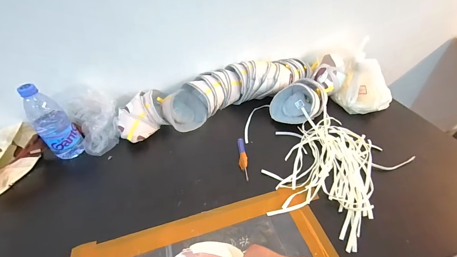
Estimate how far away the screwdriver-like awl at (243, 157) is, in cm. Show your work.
Edge pixels: (244, 139), (246, 180)
Actual size ~ 9.7 cm
Size in pixels = sqrt((246 - 244)**2 + (180 - 139)**2) = 41 px
Focal length ~ 230 px
Distance from the camera = focal length * actual size / size in pixels = 230 * 9.7 / 41 = 54.4 cm
